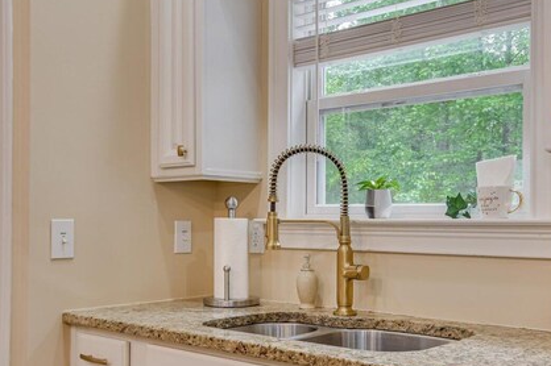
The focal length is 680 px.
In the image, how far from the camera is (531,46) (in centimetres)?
186

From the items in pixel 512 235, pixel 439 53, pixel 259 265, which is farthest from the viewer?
pixel 259 265

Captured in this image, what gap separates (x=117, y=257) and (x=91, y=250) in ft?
0.33

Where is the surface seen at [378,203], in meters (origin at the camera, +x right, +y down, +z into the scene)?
(0.33, 0.07, 2.18)

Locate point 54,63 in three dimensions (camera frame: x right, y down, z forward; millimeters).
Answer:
(-737, -398, 2322)

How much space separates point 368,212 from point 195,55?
812 millimetres

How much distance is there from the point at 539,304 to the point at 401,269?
0.45 m

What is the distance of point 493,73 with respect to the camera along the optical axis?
2002 millimetres

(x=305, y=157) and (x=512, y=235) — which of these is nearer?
(x=512, y=235)

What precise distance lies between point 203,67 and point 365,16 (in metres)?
0.59

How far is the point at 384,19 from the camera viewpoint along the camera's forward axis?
2280 millimetres

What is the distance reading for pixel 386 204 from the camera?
2.19 m

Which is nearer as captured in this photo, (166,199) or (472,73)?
(472,73)

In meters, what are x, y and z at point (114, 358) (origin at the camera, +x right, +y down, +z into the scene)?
(-0.49, 0.54, 2.08)

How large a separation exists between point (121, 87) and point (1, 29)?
0.42 meters

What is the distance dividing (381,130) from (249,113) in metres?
0.52

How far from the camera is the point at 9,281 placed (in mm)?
2275

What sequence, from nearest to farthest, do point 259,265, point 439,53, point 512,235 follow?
1. point 512,235
2. point 439,53
3. point 259,265

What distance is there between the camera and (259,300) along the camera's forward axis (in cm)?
241

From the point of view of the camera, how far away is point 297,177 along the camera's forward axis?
251 centimetres

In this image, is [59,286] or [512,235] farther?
[59,286]

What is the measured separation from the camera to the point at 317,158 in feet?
8.16

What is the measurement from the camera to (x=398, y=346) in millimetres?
1953
